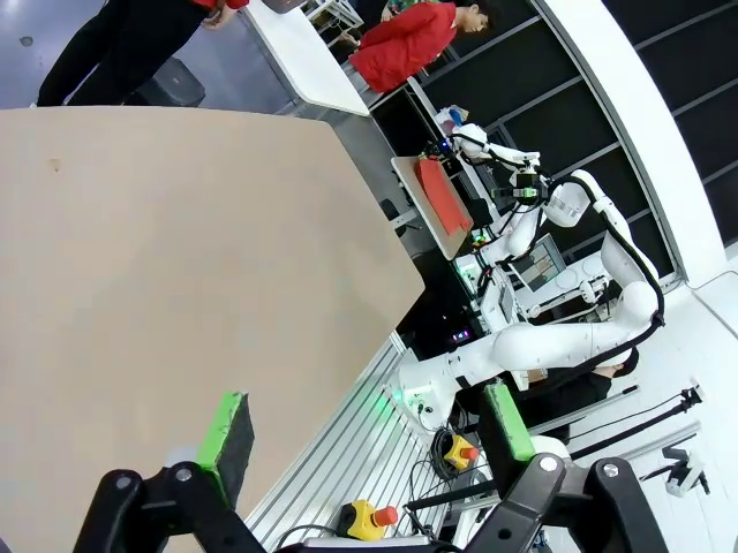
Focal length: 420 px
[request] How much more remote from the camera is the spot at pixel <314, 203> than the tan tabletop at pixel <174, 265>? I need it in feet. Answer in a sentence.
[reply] How much farther the spot at pixel <314, 203> is than the tan tabletop at pixel <174, 265> from the camera: 1.3 ft.
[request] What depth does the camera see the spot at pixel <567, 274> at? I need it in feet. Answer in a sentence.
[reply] The camera depth at the spot at pixel <567, 274> is 10.1 ft.
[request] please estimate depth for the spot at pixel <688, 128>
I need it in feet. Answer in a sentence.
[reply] From where the picture was taken, the spot at pixel <688, 128> is about 11.3 ft away.
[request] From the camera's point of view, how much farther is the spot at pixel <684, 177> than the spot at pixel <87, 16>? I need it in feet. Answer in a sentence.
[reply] Behind the spot at pixel <87, 16>, at a greater camera distance, sits the spot at pixel <684, 177>, by 6.7 ft.
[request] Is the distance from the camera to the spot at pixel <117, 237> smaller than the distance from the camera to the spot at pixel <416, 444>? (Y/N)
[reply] Y
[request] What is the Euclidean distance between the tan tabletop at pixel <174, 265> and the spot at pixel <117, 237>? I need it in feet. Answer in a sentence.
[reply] Taking depth into account, the tan tabletop at pixel <174, 265> and the spot at pixel <117, 237> are 0.3 ft apart.
